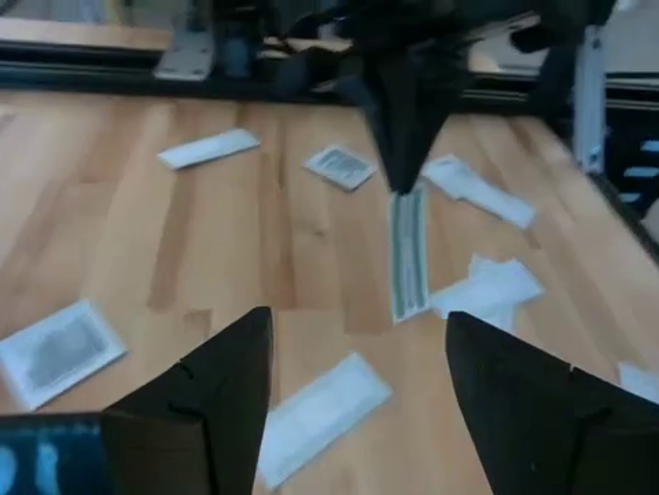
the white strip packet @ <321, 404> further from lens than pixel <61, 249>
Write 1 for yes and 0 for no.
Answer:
0
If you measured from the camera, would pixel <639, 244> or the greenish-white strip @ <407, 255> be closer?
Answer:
Between pixel <639, 244> and the greenish-white strip @ <407, 255>, the lens is nearest to the greenish-white strip @ <407, 255>.
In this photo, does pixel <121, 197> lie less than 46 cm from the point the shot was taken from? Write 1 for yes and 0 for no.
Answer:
1
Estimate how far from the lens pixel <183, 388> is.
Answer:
Measured from the camera, pixel <183, 388> is 6.6 cm away.
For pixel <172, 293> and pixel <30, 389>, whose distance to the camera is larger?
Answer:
Between pixel <172, 293> and pixel <30, 389>, the object deeper in the scene is pixel <172, 293>.
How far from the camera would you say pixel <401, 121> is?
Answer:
The range from the camera to pixel <401, 121> is 25.7 cm.
